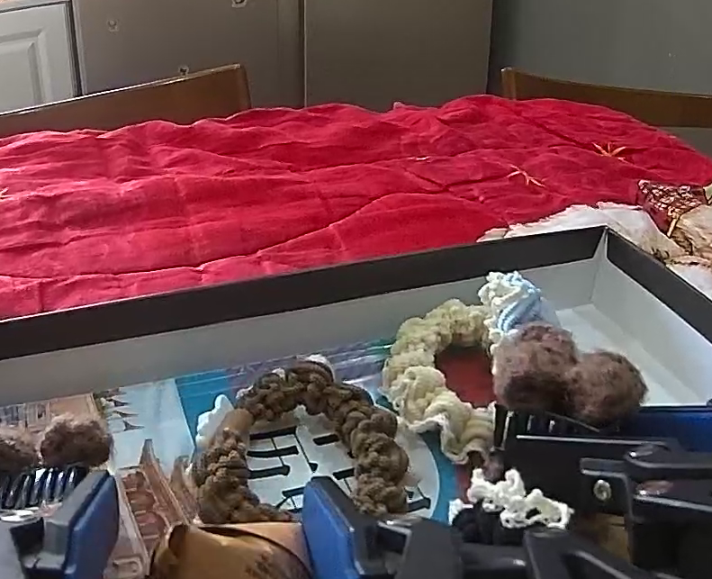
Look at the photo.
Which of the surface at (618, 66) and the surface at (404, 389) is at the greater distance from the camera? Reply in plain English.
The surface at (618, 66).

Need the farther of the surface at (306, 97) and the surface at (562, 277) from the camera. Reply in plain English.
The surface at (306, 97), it's more distant.

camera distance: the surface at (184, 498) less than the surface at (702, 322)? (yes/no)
Yes.

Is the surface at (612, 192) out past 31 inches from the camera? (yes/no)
No.

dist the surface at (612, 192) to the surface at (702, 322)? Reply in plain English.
Estimated: 7.9 inches.

